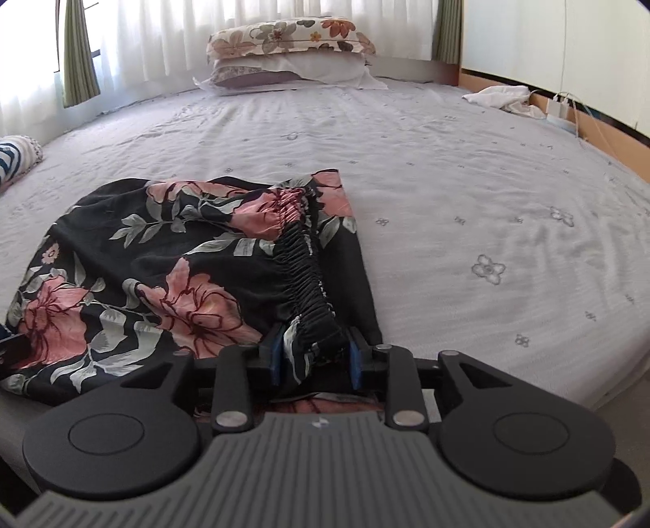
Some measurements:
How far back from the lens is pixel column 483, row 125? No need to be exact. Approx. 639 millimeters
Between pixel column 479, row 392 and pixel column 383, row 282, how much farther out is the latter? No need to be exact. Approx. 151 millimeters
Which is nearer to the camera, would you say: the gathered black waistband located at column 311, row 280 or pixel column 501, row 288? The gathered black waistband located at column 311, row 280
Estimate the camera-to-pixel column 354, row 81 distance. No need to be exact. Approx. 1117 millimeters
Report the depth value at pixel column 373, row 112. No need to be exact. Approx. 691 millimeters
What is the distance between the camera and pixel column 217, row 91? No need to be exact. Approx. 1070 millimeters
